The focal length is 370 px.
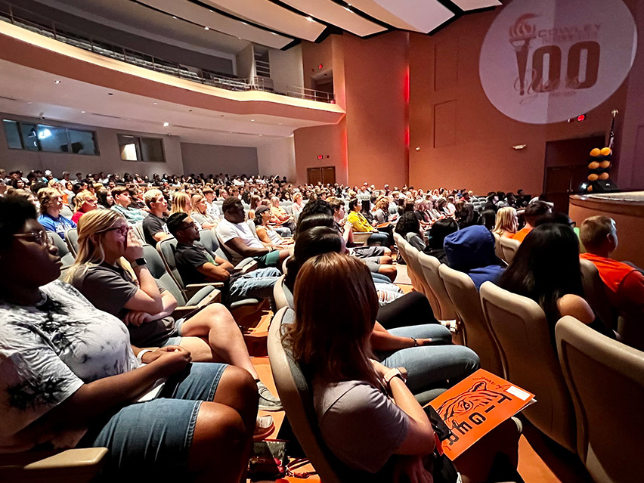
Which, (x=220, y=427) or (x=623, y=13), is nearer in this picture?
(x=220, y=427)

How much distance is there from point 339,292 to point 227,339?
1247 millimetres

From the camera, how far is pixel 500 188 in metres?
13.0

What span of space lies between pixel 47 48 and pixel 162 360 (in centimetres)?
1064

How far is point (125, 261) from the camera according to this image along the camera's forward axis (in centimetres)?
185

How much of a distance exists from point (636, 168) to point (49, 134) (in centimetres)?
1867

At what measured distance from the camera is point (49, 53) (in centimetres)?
879

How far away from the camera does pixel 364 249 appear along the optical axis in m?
4.79

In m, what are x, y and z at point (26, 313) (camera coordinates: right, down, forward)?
(-0.78, 0.19, 0.97)

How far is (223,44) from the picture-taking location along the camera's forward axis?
17.8m

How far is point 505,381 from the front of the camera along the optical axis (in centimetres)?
111

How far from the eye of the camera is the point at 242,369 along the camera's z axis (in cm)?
136

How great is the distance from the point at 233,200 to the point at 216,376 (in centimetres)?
262

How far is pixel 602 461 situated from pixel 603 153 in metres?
11.5

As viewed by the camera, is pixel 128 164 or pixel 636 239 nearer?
pixel 636 239

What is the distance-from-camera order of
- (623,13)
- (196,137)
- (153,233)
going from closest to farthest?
1. (153,233)
2. (623,13)
3. (196,137)

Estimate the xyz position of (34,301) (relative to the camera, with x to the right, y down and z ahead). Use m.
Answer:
(-0.81, 0.17, 1.04)

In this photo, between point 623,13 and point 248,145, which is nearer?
point 623,13

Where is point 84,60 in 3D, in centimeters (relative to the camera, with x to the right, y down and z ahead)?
(-590, -446, 947)

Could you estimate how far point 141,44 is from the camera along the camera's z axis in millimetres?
15936

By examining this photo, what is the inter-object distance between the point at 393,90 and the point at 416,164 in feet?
10.7

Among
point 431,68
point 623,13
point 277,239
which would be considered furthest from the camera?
point 431,68

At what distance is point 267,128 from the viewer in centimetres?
1693
